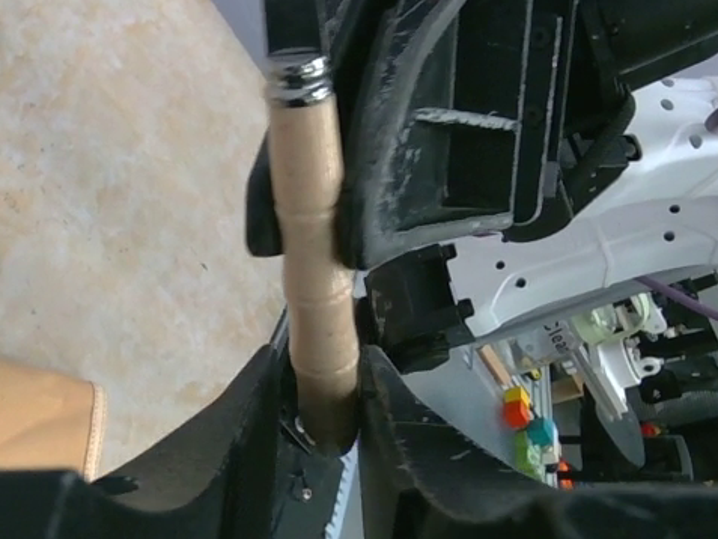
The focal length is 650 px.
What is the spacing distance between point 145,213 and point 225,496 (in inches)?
16.36

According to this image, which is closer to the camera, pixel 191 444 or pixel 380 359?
pixel 191 444

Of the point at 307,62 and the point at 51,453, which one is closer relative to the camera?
the point at 307,62

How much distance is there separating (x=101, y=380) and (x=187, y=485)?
0.336m

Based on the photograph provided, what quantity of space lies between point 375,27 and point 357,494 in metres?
0.490

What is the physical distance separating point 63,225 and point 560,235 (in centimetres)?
33.0

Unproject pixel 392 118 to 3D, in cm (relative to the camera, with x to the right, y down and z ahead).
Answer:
(0.5, -2.5, 11.0)

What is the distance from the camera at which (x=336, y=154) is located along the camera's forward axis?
0.099 metres

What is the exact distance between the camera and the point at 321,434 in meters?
0.122

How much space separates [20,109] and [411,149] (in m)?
0.358

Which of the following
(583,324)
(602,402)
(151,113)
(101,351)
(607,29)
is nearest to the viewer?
(607,29)

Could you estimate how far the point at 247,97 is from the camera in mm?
651

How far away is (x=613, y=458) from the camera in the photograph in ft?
5.965

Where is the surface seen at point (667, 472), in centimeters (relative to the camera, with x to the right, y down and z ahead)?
(88.0, 58.0, 190.3)

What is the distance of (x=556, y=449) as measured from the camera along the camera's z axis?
977 millimetres

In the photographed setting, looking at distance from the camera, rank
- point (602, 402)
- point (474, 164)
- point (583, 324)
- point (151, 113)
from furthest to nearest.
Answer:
point (602, 402) → point (583, 324) → point (151, 113) → point (474, 164)

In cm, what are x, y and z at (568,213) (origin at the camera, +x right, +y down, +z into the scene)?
(9.1, -2.5, 29.1)

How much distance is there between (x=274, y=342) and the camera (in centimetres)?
52.1

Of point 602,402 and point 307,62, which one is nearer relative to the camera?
point 307,62

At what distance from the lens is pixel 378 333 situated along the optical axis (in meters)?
0.500

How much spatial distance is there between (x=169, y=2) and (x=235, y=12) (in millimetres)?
112

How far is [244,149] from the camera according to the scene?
611 millimetres

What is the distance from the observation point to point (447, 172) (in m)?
0.156
